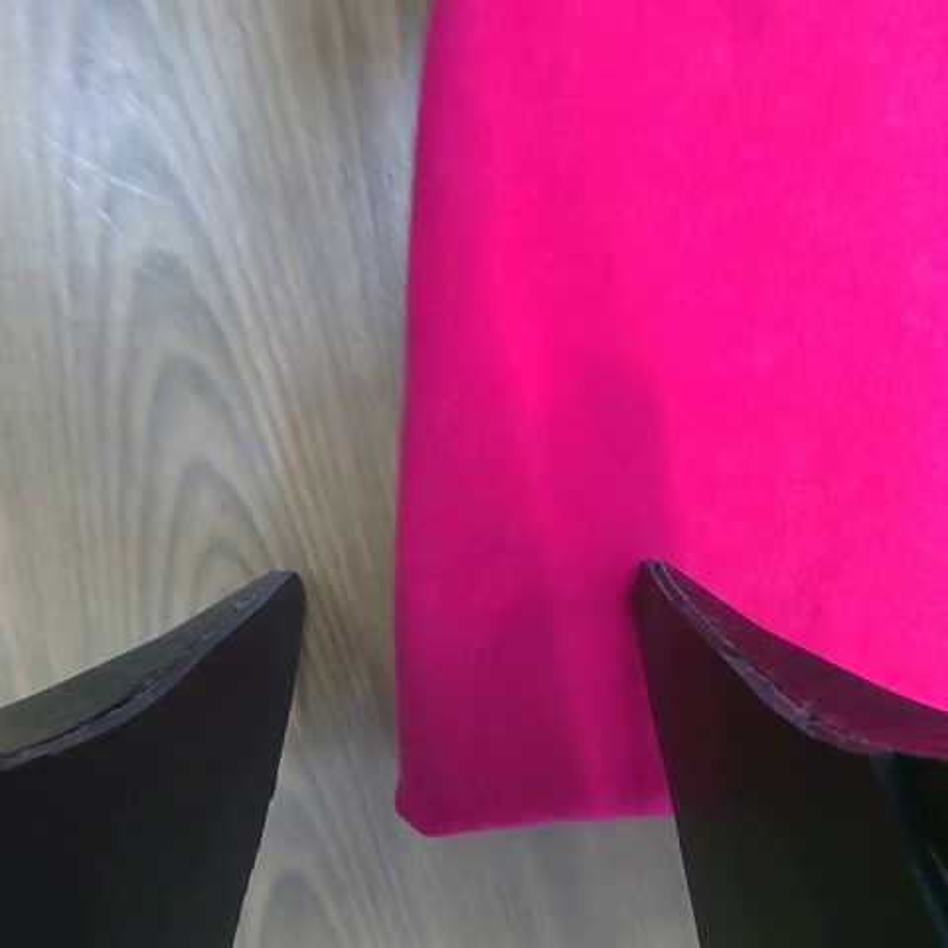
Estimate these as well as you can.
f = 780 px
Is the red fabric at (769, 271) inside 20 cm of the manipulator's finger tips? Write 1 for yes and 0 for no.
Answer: 1
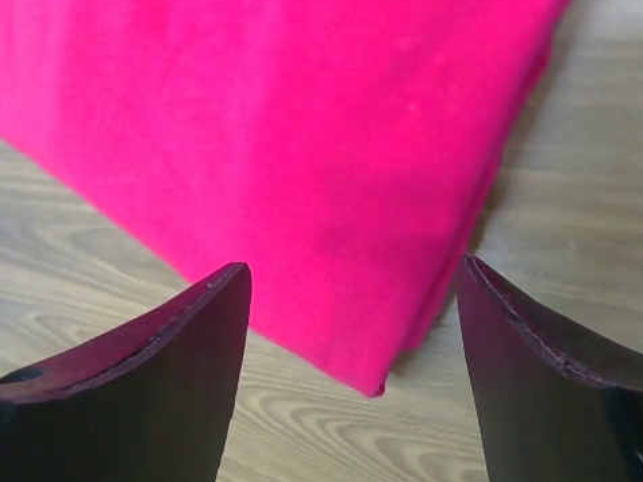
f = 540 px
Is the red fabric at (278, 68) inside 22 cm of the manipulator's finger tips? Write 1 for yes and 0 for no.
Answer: 1
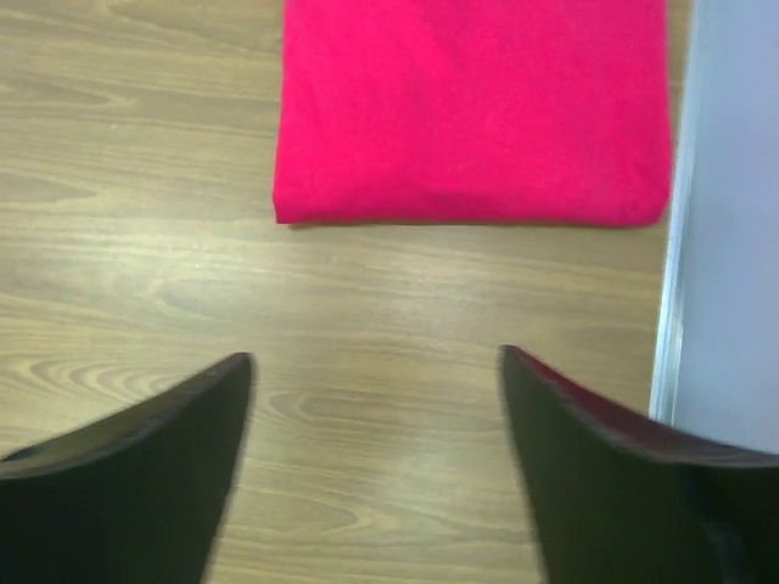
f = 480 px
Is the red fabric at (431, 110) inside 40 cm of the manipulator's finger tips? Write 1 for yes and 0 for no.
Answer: 1
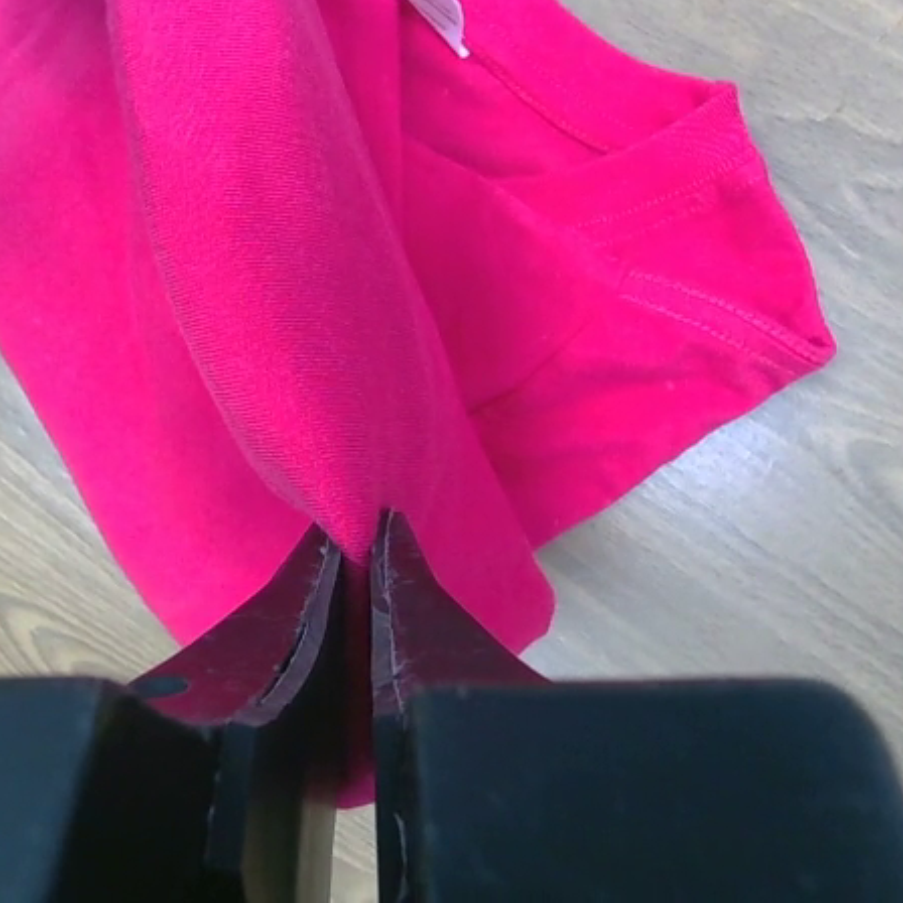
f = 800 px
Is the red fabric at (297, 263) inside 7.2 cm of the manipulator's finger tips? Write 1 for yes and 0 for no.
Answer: 1
